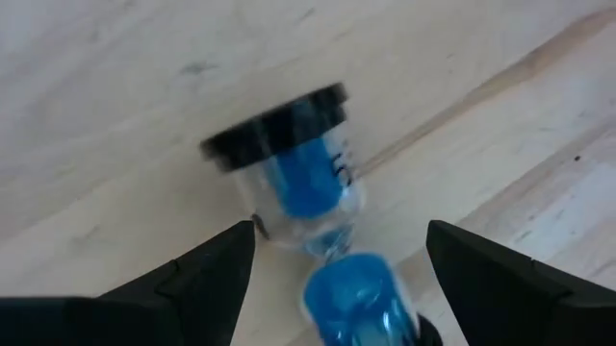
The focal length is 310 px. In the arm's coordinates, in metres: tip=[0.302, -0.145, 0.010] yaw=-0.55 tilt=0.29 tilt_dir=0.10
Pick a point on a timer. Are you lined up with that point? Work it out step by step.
Timer: pixel (308, 211)
Where the gripper would land: (332, 223)
Error right in the picture ≈ -0.011 m
Error up in the picture ≈ 0.007 m
Picture right, in the arm's axes = (cos(yaw), sin(yaw)) = (cos(-0.55), sin(-0.55)) = (0.853, -0.523)
Picture up, in the arm's axes = (-sin(yaw), cos(yaw)) = (0.523, 0.853)
Move = error right × picture right + error up × picture up = -0.011 × (0.853, -0.523) + 0.007 × (0.523, 0.853) = (-0.006, 0.012) m
Goal = tip + move = (0.302, -0.145) + (-0.006, 0.012) = (0.296, -0.133) m
Length of the move = √((-0.006)² + 0.012²) = 0.013 m
Lined up (within 0.02 m)? 0.013 < 0.02, so yes
